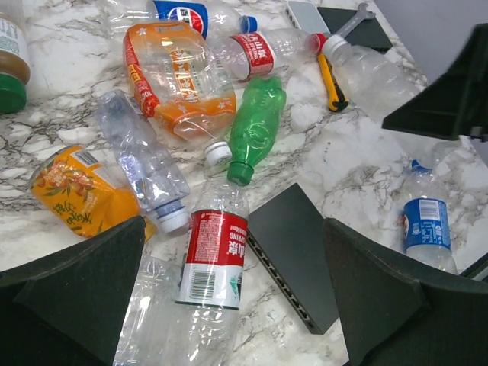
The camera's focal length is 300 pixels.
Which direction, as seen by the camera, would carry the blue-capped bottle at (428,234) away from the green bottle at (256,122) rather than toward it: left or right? right
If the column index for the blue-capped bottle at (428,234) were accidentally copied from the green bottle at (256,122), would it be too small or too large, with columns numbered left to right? too small
